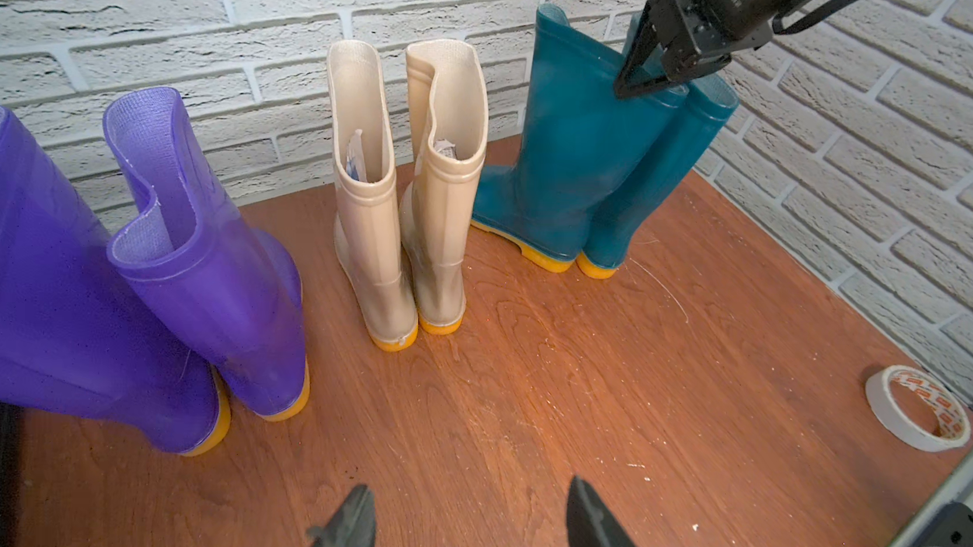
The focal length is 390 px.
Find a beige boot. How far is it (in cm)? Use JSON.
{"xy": [367, 232], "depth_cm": 28.2}
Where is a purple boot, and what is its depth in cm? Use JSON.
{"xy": [212, 273], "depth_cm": 22.0}
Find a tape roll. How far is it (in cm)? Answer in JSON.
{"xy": [935, 395], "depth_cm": 47.9}
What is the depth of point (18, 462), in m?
0.368
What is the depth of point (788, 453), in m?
0.441
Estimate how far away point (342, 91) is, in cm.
34.0
